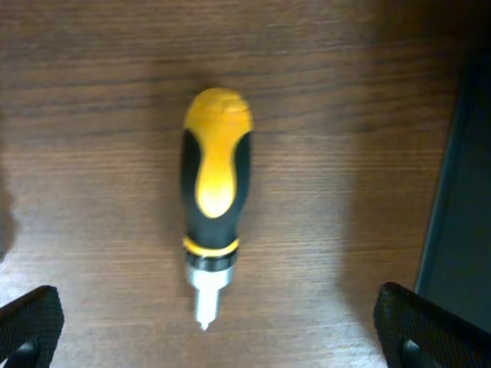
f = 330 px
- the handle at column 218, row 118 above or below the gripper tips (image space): above
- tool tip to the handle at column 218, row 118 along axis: 47 millimetres
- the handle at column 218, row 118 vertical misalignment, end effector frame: up by 41 millimetres
